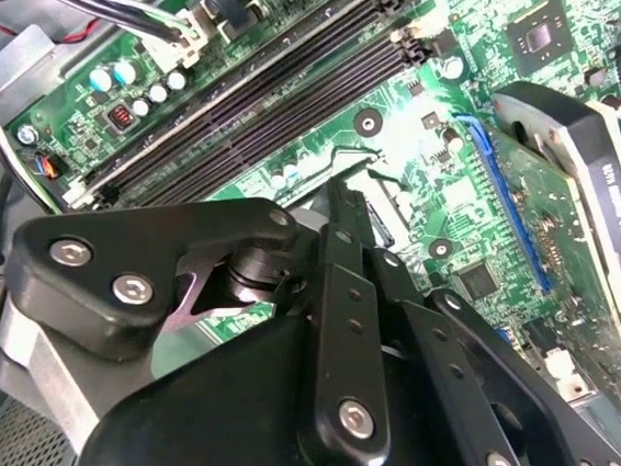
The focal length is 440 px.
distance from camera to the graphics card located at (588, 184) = 0.12m
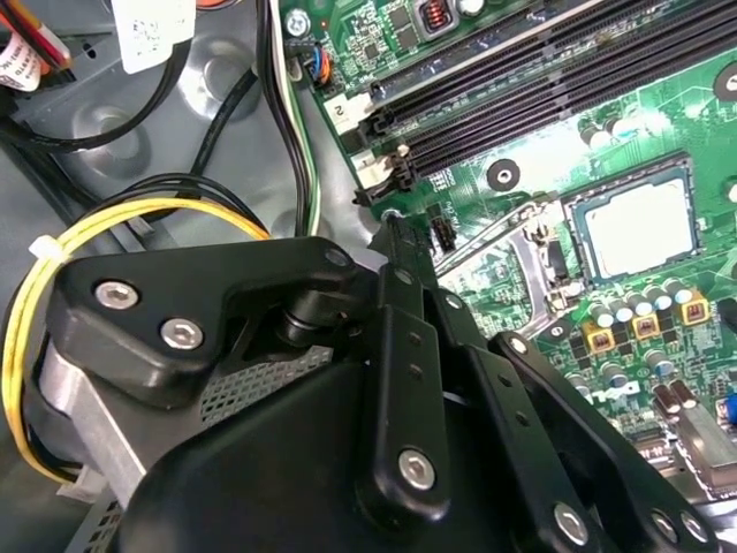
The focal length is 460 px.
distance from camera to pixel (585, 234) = 0.17m
